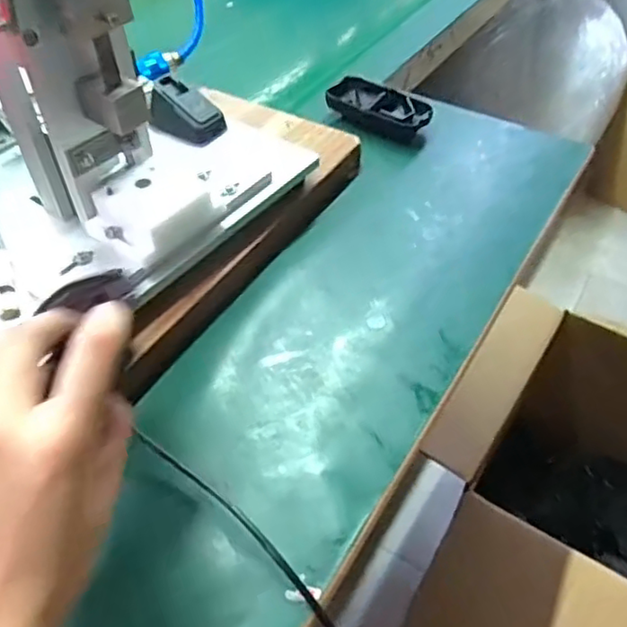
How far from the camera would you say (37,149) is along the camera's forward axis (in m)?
0.440

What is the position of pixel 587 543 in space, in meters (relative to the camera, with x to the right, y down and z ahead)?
(0.422, 0.354, 0.969)

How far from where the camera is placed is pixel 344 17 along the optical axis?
133.6 centimetres

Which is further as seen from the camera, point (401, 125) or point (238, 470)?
point (401, 125)

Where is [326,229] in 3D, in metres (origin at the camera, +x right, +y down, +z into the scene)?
(0.012, -0.076, 0.563)

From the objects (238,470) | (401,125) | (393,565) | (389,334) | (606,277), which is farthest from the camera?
(606,277)

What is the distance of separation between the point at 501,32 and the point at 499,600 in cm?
112.3

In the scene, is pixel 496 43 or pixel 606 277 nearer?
pixel 496 43

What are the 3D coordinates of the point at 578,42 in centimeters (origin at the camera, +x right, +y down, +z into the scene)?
(56.5, -57.7, 133.6)

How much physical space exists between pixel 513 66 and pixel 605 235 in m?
0.522

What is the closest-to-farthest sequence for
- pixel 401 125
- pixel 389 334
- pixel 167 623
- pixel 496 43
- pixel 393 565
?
pixel 167 623 → pixel 389 334 → pixel 401 125 → pixel 393 565 → pixel 496 43

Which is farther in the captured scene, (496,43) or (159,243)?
(496,43)

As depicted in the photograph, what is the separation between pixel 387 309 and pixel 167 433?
19.2cm

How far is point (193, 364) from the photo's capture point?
455 mm

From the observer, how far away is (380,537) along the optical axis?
112.9cm

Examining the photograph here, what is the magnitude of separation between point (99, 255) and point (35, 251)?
2.29 inches

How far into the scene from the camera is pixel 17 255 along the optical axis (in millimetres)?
458

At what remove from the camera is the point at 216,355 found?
46.0cm

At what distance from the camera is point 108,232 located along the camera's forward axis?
1.439 ft

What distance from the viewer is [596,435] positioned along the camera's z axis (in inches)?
38.54

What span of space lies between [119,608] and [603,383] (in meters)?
0.830

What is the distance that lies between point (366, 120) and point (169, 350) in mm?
349

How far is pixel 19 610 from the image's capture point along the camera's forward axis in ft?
0.783
